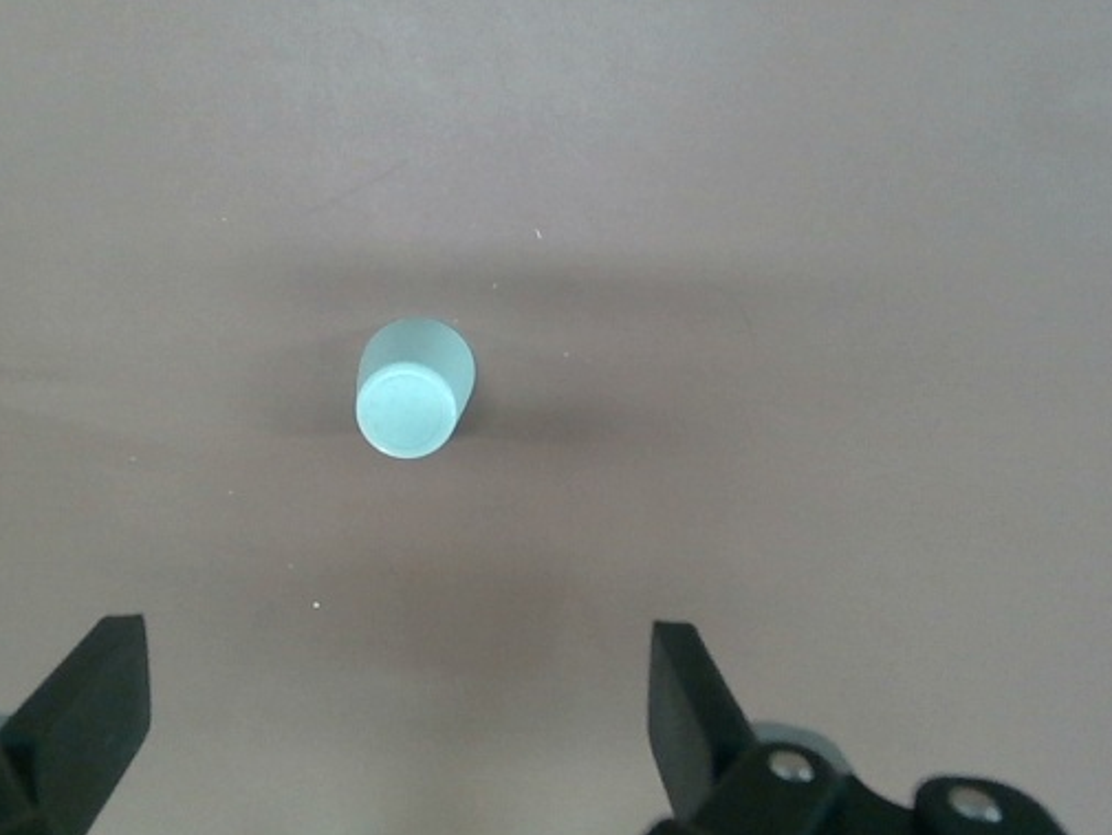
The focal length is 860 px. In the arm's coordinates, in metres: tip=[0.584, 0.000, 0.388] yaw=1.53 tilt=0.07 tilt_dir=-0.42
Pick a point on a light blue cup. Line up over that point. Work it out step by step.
Light blue cup: pixel (417, 362)
Spot straight below the gripper: (457, 312)
Error right in the image ≈ -0.021 m
Error up in the image ≈ -0.016 m
Image right, in the arm's axes = (cos(yaw), sin(yaw)) = (cos(1.53), sin(1.53)) = (0.041, 0.999)
Image up, in the arm's axes = (-sin(yaw), cos(yaw)) = (-0.999, 0.041)
Move = error right × image right + error up × image up = -0.021 × (0.041, 0.999) + (-0.016) × (-0.999, 0.041) = (0.015, -0.022) m
New position = tip + move = (0.584, 0.000) + (0.015, -0.022) = (0.599, -0.022) m
Length of the move = √(0.015² + (-0.022)²) = 0.027 m
Lined up before the move (within 0.02 m)? 0.027 ≥ 0.02, so no
